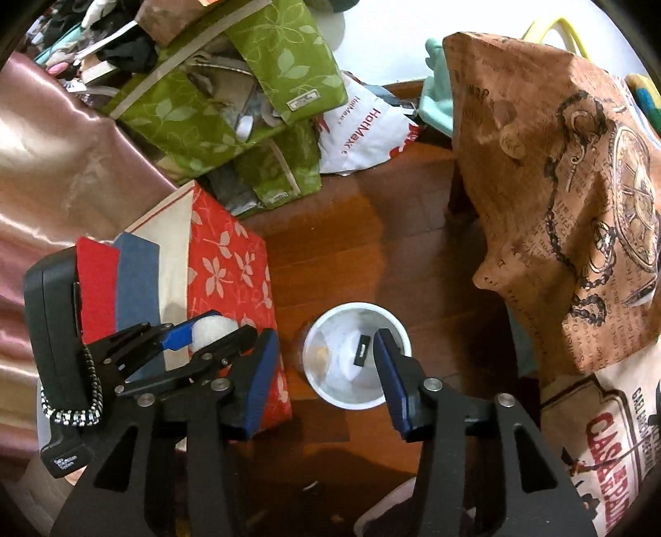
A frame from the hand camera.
Input: Camera distance of pixel (177, 119) (centimeters)? Leave out the unit.
Output: 35.8
Input: Checking: how far is pixel (242, 350) from my camera right now (centimeters)? Leave out the unit.
Output: 16.7
Input: Estimate the distance from the camera to pixel (218, 286). Measure in centimeters. Leave out the unit.
Output: 46.6
Input: How far off is pixel (177, 119) from pixel (361, 236) (centimeters)? Leave out the unit.
Output: 52.9
Input: How far is it from pixel (234, 349) over to pixel (414, 251) (centimeters)? Leave out the unit.
Output: 55.8
Input: is pixel (361, 236) behind pixel (221, 417) depth-wise
True or false?
Output: True
